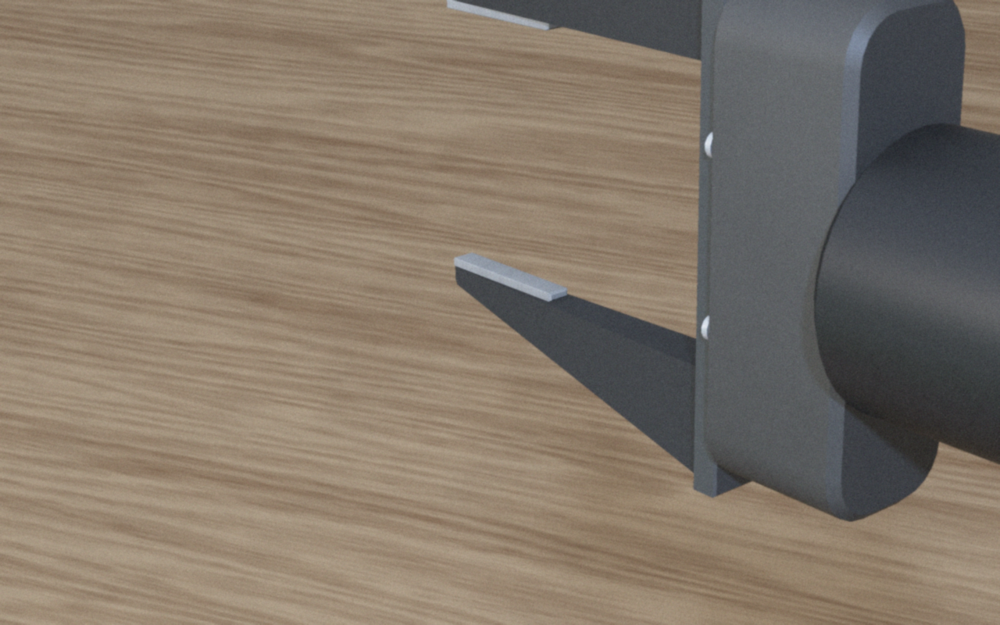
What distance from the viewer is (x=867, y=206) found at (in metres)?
0.30

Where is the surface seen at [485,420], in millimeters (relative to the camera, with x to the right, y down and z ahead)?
(-12, 91, 1638)

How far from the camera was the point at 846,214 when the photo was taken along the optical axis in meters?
0.31

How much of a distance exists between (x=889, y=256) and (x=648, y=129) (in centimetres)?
160.4

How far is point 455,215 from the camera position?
1832 millimetres

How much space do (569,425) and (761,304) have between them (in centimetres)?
129.4

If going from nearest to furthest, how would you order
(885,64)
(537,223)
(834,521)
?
(885,64) → (834,521) → (537,223)

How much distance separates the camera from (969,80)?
1.89 m

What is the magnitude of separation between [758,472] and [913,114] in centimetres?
7.0

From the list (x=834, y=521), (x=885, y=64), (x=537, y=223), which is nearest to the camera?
(x=885, y=64)

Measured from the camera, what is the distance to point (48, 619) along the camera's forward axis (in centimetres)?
153.7

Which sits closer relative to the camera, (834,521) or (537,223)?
(834,521)

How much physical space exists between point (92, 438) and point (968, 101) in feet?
2.89

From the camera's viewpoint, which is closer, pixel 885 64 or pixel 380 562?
pixel 885 64

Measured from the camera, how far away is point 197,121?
6.506ft

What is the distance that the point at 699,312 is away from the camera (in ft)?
1.15

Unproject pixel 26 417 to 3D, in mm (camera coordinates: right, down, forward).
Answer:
(-416, 92, 1703)

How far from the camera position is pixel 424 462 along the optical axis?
1.61 meters

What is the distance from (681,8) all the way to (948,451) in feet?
4.15

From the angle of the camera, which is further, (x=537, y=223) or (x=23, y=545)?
(x=537, y=223)

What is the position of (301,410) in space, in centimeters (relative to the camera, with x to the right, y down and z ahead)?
(-17.1, 8.5, 167.1)

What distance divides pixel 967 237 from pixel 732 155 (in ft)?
0.17

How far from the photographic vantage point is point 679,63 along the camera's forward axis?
196.0 cm
